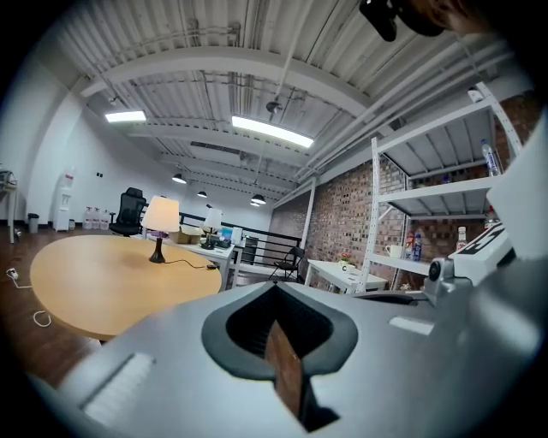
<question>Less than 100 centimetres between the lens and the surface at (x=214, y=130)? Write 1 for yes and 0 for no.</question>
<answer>0</answer>
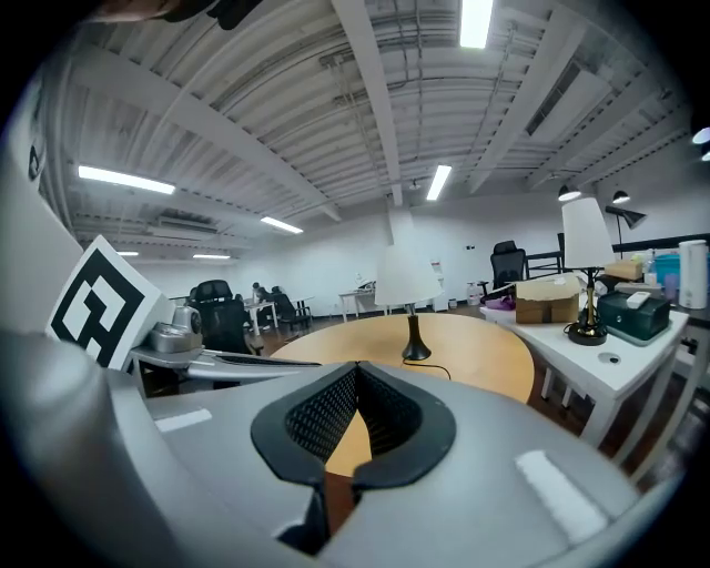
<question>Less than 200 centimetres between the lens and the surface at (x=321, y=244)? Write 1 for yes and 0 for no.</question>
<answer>0</answer>
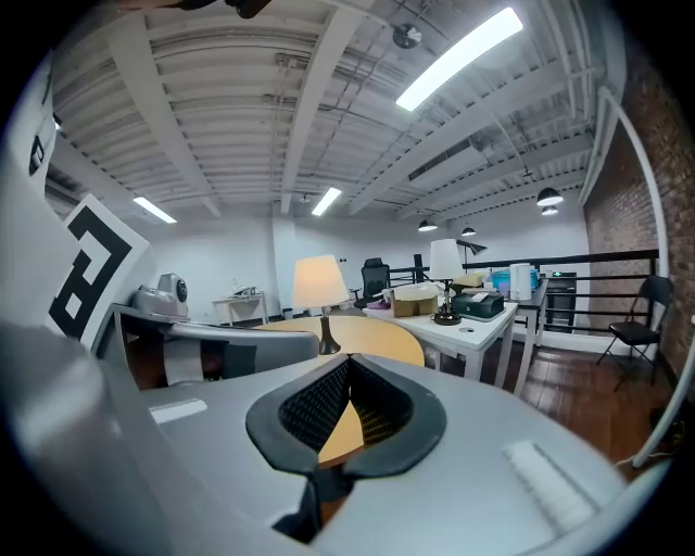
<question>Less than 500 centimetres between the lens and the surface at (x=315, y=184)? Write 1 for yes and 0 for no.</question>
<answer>1</answer>
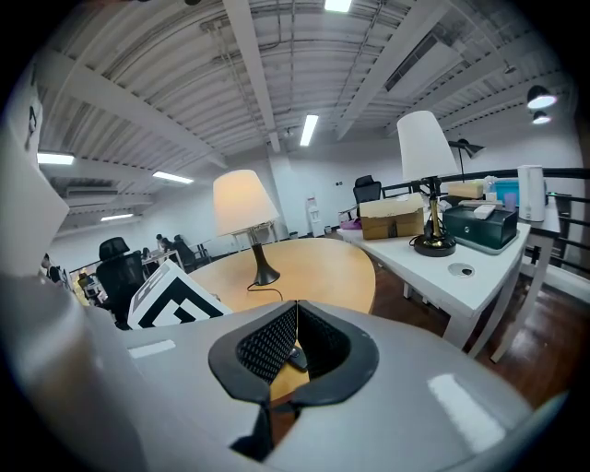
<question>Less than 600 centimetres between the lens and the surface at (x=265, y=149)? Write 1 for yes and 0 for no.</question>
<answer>1</answer>
